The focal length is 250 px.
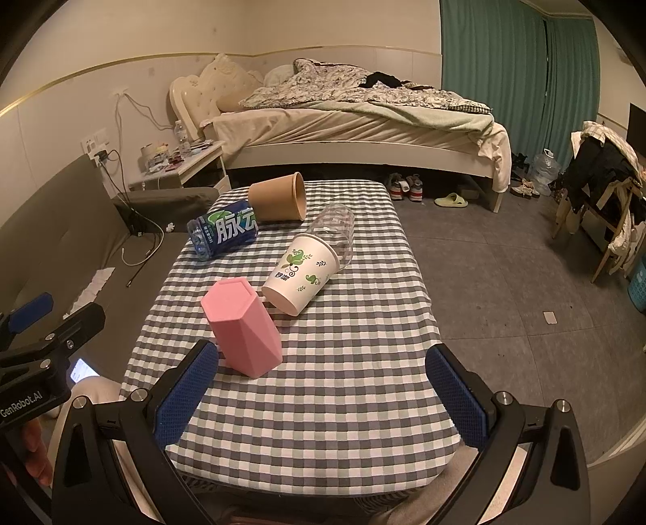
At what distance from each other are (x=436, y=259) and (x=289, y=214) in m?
0.92

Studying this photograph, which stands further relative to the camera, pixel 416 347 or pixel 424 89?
pixel 424 89

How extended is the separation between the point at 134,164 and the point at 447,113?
176.7cm

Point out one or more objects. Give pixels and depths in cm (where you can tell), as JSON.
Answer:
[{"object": "white floral paper cup", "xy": [300, 274], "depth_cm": 27.7}, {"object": "clear plastic cup", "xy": [337, 229]}, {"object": "blue drink bottle", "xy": [224, 232], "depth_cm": 36.6}, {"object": "checked table", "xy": [343, 383], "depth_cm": 23.7}, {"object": "pink hexagonal cup", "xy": [242, 327], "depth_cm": 19.6}, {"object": "brown paper cup", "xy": [279, 202], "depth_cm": 40.2}]

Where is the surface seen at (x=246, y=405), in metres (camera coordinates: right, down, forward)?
(-0.078, 0.137, 0.221)

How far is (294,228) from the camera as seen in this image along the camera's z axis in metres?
0.44

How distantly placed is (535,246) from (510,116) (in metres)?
2.20

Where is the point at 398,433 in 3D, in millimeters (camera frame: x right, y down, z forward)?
(72, 153, 191)

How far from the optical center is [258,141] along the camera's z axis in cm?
133.0

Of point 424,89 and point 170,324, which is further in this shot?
point 424,89

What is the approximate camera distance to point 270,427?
0.20 meters

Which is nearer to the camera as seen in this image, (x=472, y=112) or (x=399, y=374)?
(x=399, y=374)

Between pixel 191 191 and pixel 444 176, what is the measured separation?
5.393 ft

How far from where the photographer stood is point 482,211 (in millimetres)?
1428

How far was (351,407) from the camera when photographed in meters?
0.22

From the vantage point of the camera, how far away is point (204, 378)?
0.09 meters

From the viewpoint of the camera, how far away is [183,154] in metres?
1.05

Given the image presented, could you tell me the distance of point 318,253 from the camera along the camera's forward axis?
0.949 feet
